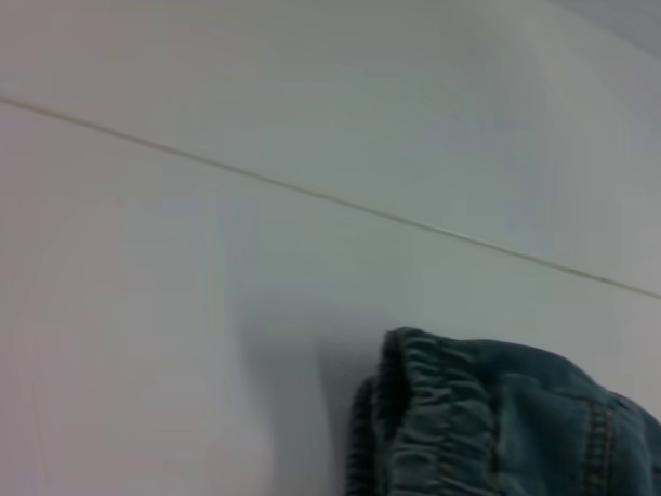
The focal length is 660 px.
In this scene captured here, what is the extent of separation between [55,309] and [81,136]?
99 millimetres

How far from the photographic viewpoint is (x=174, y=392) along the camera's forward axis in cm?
23.9

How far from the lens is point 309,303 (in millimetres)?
303

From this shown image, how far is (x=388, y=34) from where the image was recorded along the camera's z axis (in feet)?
1.848

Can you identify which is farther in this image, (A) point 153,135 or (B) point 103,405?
(A) point 153,135

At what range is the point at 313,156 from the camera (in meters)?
0.384

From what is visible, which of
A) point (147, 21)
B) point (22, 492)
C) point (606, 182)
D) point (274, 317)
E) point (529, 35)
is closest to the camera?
point (22, 492)

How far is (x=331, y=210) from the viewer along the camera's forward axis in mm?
357

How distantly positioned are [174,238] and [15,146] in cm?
7.6

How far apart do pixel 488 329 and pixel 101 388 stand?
20.7 centimetres

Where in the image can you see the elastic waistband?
(437, 426)

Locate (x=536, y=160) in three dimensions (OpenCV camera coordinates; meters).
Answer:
(0.164, -0.069, 0.531)

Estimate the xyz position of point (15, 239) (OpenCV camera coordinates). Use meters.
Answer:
(-0.119, -0.003, 0.250)

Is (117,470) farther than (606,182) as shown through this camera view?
No

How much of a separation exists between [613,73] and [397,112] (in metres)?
0.470

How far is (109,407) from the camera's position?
22.4 centimetres

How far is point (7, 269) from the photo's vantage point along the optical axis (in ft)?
0.789

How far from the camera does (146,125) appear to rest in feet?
1.087
